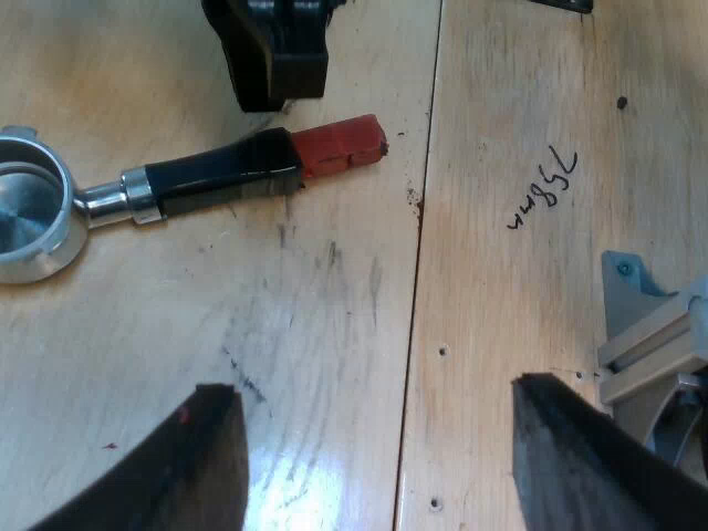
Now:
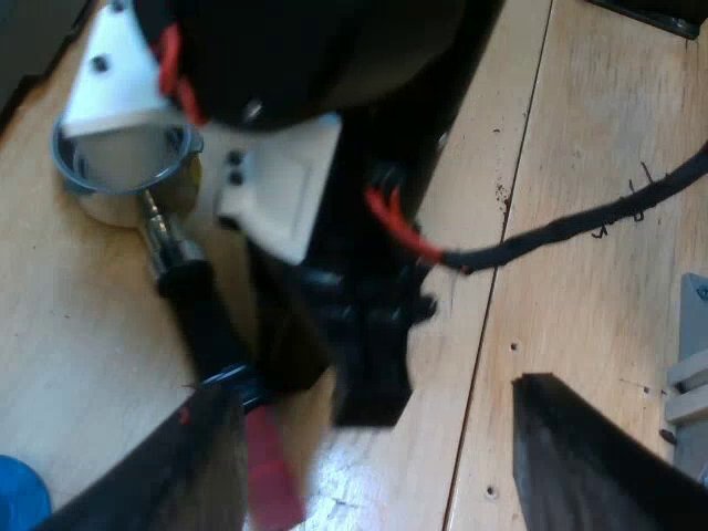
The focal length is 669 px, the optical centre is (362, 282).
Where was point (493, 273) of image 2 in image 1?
[414, 283]
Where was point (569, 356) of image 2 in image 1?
[498, 353]
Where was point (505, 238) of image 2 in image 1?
[421, 243]
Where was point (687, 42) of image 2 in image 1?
[582, 17]
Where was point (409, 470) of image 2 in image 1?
[350, 496]
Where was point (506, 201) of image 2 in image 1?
[418, 204]
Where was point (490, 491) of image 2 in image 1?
[434, 504]
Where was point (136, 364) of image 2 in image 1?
[52, 433]
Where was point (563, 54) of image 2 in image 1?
[459, 47]
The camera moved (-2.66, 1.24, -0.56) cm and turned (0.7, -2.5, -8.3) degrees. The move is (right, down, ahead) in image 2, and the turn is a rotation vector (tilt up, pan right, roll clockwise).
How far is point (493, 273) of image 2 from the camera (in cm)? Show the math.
Same point in image 1: (414, 283)
Lens distortion: small
With the camera's turn undone = (414, 283) rotated by (-0.7, 2.5, 8.3) degrees = (442, 301)
Shift in x = 442 - 493 = -51 px
Pixels from centre = 442 - 362 = 80 px
Depth = (focal length · move right - pixels from centre · move ahead) / shift = (669 · (-2.66) - 80 · (-0.56)) / (-51) = (-1779.54 - (-44.8)) / (-51) = -1734.74 / (-51) = 34.0 cm
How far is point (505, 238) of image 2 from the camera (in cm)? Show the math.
Same point in image 1: (421, 243)
Lens distortion: small
With the camera's turn undone = (421, 243) rotated by (-0.7, 2.5, 8.3) degrees = (455, 262)
Shift in x = 455 - 505 = -50 px
Pixels from centre = 455 - 362 = 93 px
Depth = (focal length · move right - pixels from centre · move ahead) / shift = (669 · (-2.66) - 93 · (-0.56)) / (-50) = (-1779.54 - (-52.08)) / (-50) = -1727.46 / (-50) = 34.5 cm
